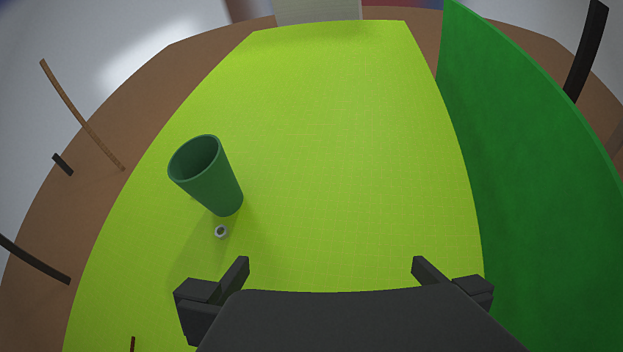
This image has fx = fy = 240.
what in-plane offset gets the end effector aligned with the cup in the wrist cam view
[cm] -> Left: 11.4 cm / up: 4.9 cm
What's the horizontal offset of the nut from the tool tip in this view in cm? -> Left: 12.6 cm
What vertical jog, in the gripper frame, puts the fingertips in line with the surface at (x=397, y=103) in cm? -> Up: 16.7 cm
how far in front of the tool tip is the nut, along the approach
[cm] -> Approx. 12.3 cm
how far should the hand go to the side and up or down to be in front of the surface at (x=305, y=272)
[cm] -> Left: 2.0 cm / down: 4.4 cm
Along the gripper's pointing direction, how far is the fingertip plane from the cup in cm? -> Approx. 8.5 cm
